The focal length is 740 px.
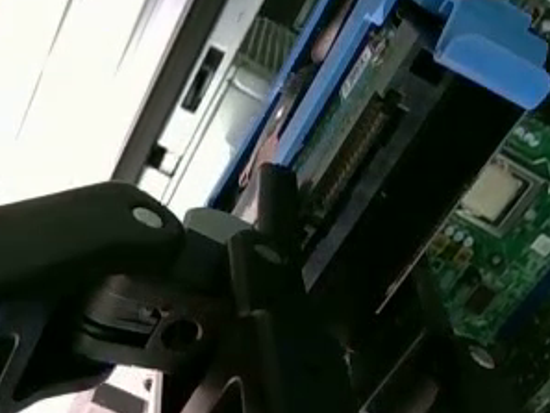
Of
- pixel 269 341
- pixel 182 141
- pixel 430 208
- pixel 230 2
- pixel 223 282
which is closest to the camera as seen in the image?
pixel 269 341

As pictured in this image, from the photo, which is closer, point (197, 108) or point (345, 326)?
point (345, 326)

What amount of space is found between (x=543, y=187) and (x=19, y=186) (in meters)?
0.33

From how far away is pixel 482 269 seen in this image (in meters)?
0.48

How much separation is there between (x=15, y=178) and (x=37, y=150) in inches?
1.02

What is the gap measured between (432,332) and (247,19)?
6.84 inches

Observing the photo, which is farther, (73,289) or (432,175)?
(432,175)

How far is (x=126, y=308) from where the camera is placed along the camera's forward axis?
10.4cm

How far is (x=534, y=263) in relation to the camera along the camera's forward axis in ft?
1.55

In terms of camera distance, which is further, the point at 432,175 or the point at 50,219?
the point at 432,175

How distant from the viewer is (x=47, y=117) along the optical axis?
0.46m

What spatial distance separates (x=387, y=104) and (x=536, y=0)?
0.31 m

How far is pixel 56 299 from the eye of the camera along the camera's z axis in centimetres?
9.4

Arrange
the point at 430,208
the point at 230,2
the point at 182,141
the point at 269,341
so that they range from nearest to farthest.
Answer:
the point at 269,341
the point at 430,208
the point at 230,2
the point at 182,141

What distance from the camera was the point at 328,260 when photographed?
0.441 ft

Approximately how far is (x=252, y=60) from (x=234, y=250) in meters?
0.19

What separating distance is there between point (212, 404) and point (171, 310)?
0.02 metres

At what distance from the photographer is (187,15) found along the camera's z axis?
0.27 meters

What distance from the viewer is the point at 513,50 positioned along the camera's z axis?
0.394ft

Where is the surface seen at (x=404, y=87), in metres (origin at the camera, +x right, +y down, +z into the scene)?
(0.022, -0.020, 0.129)

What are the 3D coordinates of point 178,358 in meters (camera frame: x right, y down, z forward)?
(-0.015, 0.023, 0.111)

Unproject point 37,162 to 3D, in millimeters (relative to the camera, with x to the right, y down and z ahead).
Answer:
(-152, -28, 476)

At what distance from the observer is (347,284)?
136 millimetres
